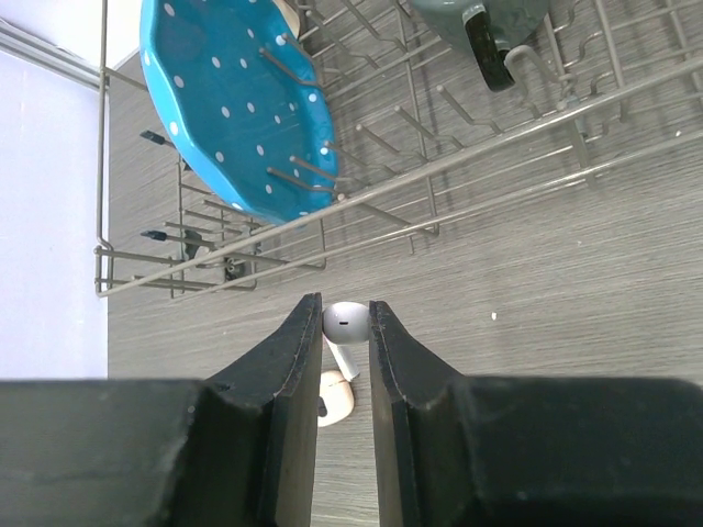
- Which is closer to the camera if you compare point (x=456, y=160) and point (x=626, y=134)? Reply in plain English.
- The closer one is point (x=456, y=160).
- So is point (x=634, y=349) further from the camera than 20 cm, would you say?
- Yes.
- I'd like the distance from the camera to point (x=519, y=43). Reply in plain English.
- I'd estimate 28.3 cm.
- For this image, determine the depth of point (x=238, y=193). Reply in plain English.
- Looks like 25.4 cm.
